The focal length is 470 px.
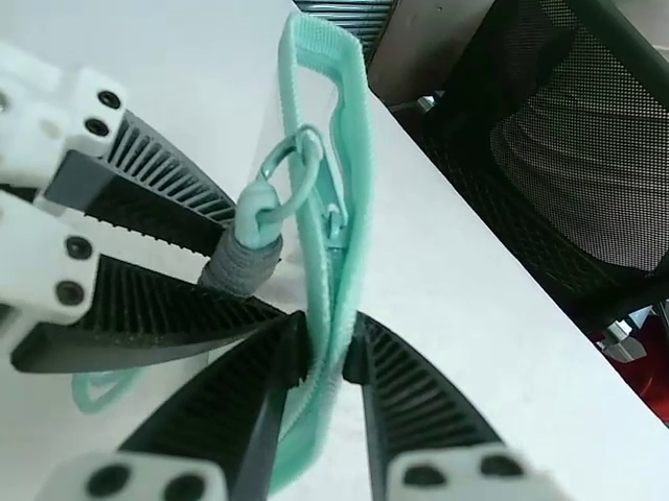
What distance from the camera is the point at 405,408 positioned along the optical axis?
93 mm

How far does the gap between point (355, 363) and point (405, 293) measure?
258 millimetres

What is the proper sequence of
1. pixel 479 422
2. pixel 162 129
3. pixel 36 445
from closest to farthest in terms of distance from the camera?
pixel 479 422 < pixel 36 445 < pixel 162 129

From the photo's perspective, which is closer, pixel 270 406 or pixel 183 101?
pixel 270 406

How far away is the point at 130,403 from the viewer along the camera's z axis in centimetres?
25.3

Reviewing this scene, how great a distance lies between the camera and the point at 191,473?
0.07 m

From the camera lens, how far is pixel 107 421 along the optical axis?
245 mm

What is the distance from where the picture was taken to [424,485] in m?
0.07

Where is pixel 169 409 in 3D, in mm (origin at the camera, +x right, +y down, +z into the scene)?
(-33, 30, 89)

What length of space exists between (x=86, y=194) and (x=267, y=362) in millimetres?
83

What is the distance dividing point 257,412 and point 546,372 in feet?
1.23

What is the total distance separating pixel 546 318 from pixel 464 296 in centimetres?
9.3

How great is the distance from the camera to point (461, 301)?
40.0 cm

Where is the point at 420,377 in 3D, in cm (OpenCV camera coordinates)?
(1.6, 2.8, 10.3)

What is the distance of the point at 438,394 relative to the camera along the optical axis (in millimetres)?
96

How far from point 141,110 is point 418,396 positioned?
0.33 metres

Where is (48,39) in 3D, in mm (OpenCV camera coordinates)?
(-215, -154, 340)

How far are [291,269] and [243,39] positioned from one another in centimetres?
23.5

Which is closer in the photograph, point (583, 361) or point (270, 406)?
point (270, 406)

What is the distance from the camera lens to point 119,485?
2.74 inches

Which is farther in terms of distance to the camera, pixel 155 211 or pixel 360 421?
pixel 360 421

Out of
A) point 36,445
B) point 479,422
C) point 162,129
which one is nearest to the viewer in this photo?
point 479,422

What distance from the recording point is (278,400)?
0.335 ft
